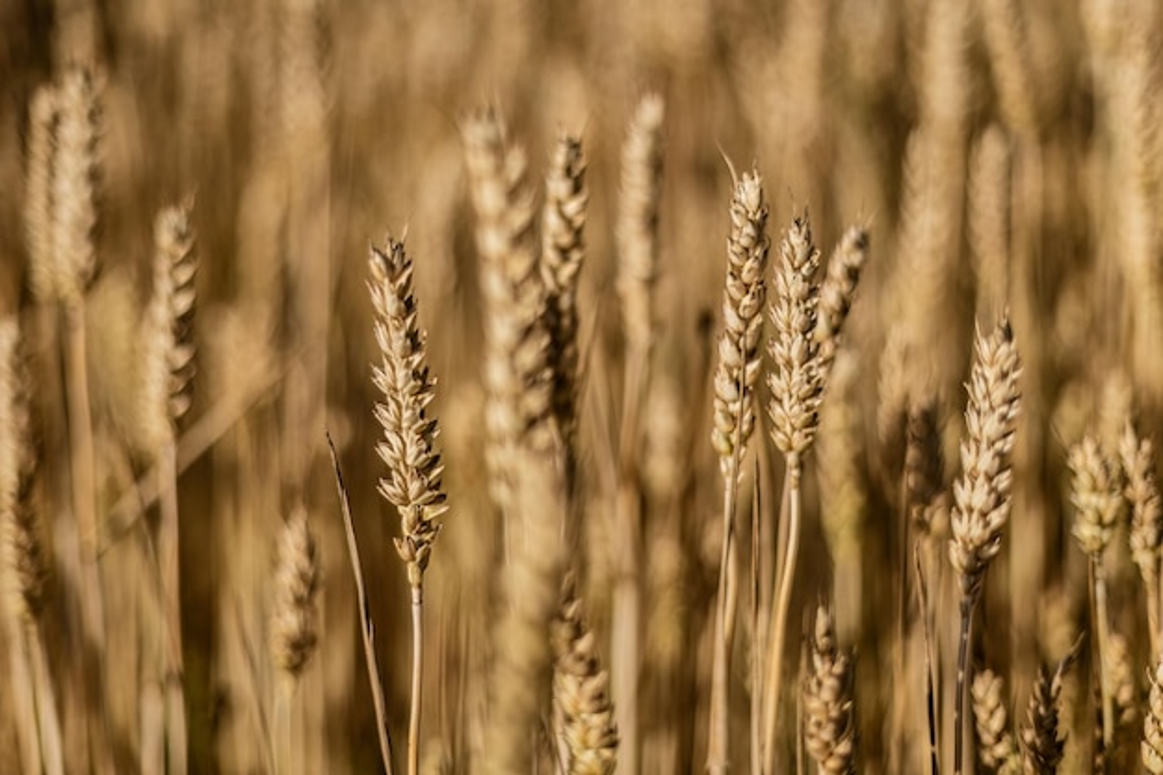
Query: Set the gripper width for the wheat ear @ x=509, y=303: how wide is it? I need it in cm. Number only.
Result: 1.3
Query: real length of the wheat ear @ x=509, y=303? I need it in cm. Number only.
Result: 9.0
